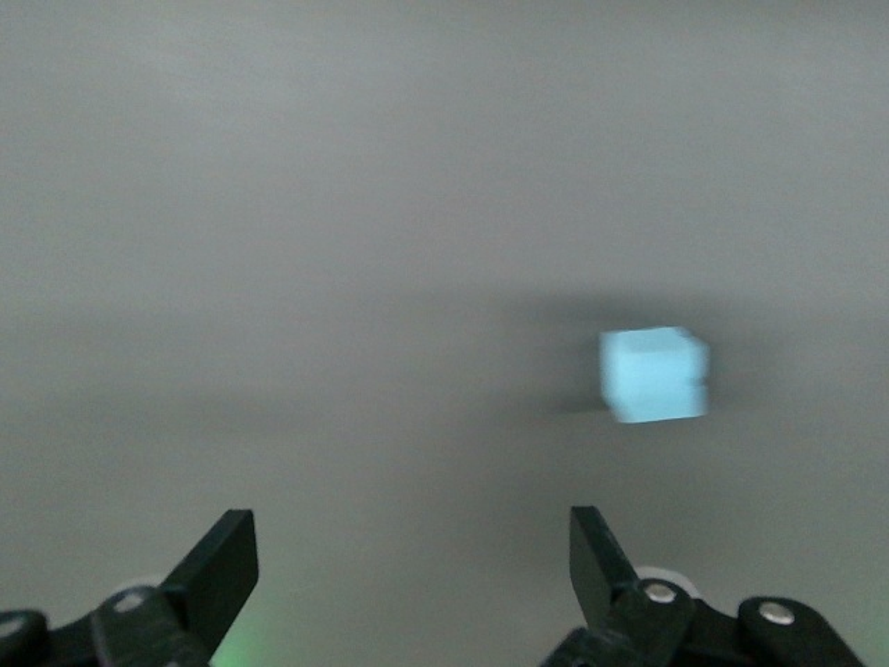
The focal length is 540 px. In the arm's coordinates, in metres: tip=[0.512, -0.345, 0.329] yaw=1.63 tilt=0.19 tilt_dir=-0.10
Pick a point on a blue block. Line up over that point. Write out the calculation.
Blue block: pixel (653, 373)
Where the gripper would land: (448, 307)
Error right in the image ≈ 0.169 m
Error up in the image ≈ -0.044 m
Image right, in the arm's axes = (cos(yaw), sin(yaw)) = (cos(1.63), sin(1.63)) = (-0.059, 0.998)
Image up, in the arm's axes = (-sin(yaw), cos(yaw)) = (-0.998, -0.059)
Move = error right · image right + error up · image up = 0.169 · (-0.059, 0.998) + (-0.044) · (-0.998, -0.059) = (0.034, 0.171) m
Target = tip + move = (0.512, -0.345) + (0.034, 0.171) = (0.546, -0.174) m
Distance to move = √(0.034² + 0.171²) = 0.174 m
Already lined up (within 0.02 m)? 0.174 ≥ 0.02, so no
